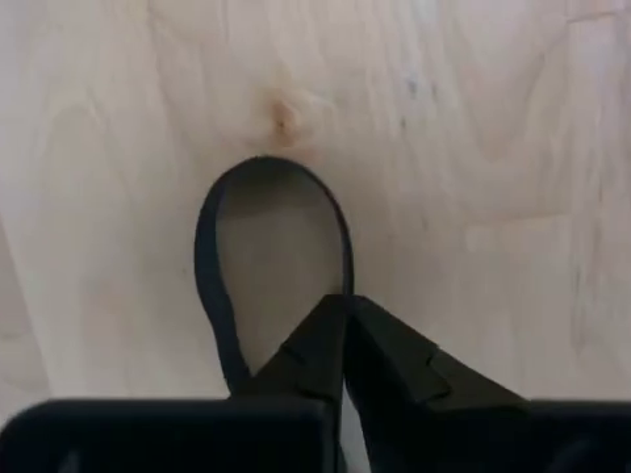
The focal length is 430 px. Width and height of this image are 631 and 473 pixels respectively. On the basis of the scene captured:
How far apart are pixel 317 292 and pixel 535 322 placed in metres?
0.061

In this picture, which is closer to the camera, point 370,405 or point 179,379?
point 370,405

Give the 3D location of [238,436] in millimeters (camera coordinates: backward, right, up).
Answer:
(-35, -6, -17)

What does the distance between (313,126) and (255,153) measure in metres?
0.015

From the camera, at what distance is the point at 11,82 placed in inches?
3.78

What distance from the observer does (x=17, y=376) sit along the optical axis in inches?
4.36

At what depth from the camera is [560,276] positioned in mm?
116

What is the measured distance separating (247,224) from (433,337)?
0.059 meters

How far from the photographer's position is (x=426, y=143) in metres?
0.106

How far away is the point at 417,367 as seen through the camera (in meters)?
0.068

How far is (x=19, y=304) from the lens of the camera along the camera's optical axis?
10.7 cm

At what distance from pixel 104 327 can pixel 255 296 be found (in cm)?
4.1

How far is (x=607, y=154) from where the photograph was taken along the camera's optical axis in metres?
0.110

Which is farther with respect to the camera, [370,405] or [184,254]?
[184,254]

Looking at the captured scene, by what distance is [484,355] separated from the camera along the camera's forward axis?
119mm

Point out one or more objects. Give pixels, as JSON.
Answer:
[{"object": "black rubber band", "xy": [207, 255]}]

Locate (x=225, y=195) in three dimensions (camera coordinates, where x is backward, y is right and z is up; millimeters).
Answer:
(-105, -22, 10)
